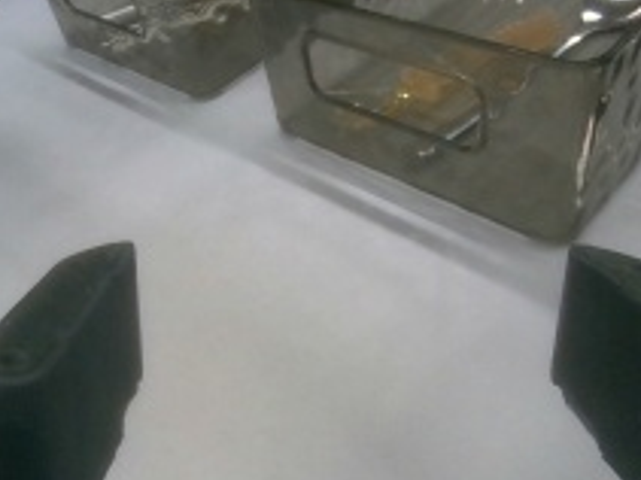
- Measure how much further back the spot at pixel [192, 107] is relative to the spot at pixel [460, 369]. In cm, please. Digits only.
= 13.5
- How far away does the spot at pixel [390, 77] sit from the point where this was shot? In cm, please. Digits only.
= 26.0
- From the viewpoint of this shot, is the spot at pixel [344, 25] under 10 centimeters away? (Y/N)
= N.
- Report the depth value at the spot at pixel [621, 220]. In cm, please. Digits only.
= 25.0
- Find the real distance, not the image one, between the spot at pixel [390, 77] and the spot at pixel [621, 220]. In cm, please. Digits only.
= 10.2
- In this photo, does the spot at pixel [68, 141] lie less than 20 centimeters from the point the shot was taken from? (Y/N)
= N.
